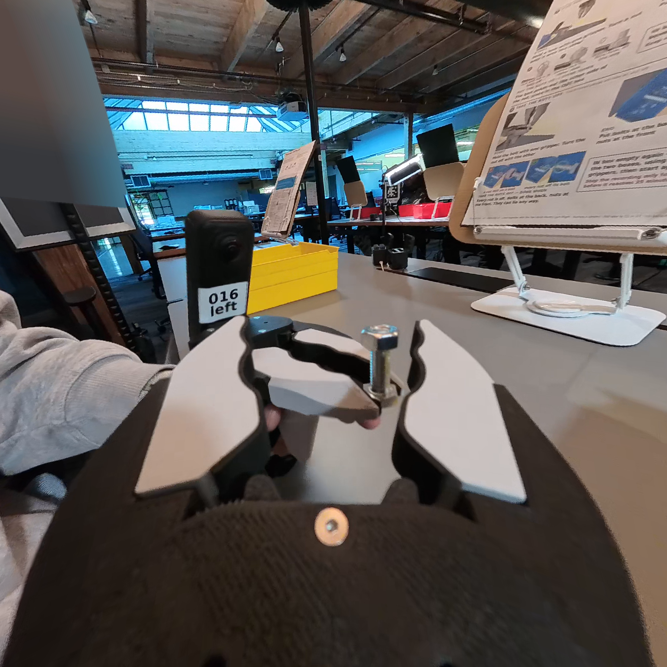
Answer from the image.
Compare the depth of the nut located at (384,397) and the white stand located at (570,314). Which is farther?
white stand
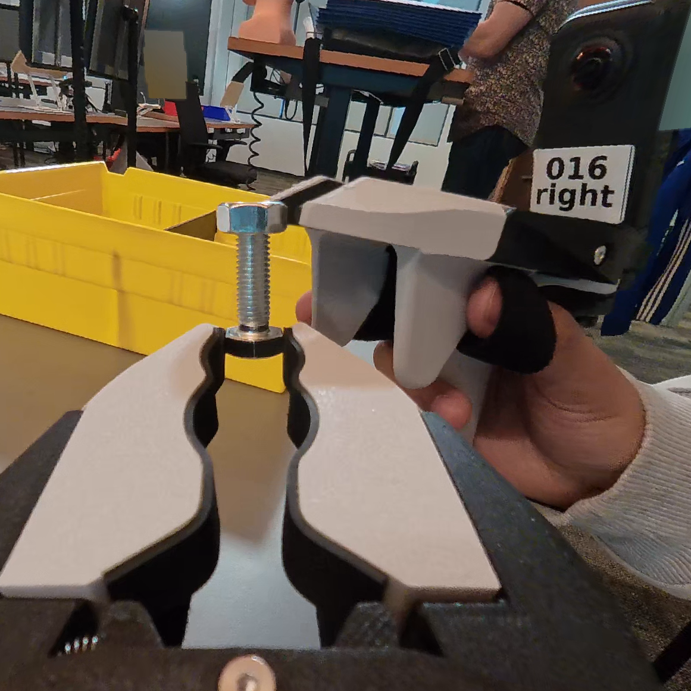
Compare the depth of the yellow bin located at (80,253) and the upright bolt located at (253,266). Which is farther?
yellow bin
